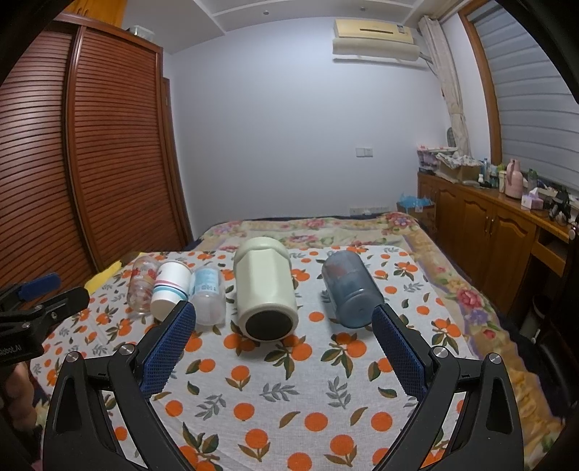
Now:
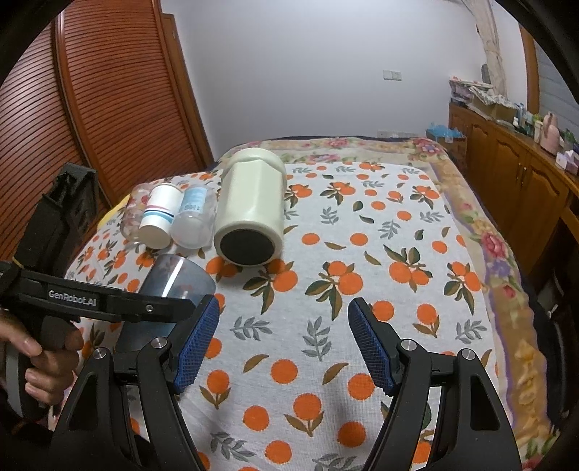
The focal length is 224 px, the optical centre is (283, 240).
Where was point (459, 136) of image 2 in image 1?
[428, 203]
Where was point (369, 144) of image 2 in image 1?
[344, 223]
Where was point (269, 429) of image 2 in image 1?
[313, 469]
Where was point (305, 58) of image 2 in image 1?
[284, 139]
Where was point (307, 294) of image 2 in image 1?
[322, 360]
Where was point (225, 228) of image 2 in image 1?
[252, 310]
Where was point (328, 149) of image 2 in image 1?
[306, 230]
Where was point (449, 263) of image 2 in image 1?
[432, 321]
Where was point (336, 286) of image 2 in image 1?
[345, 352]
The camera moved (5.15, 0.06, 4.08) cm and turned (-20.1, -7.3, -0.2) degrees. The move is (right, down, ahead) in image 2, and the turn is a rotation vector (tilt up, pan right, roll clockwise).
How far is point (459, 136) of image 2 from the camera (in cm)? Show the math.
In image 1: (428, 203)
Lens distortion: too large to triangulate
Depth by eye ≈ 123.4 cm
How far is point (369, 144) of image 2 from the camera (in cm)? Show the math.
In image 1: (344, 223)
Lens distortion: too large to triangulate
Depth by eye ≈ 116.6 cm
